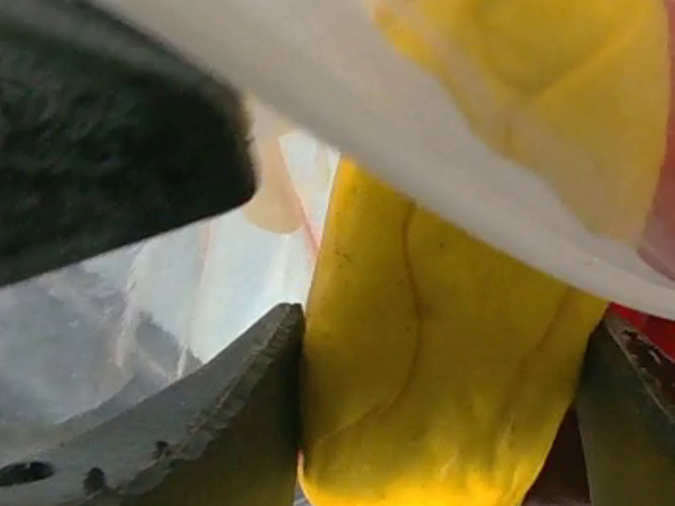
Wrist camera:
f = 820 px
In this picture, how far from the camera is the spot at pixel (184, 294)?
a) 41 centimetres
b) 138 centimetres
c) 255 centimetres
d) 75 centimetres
a
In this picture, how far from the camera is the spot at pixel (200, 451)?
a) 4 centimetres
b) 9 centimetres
b
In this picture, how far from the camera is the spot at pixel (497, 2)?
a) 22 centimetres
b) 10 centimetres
b
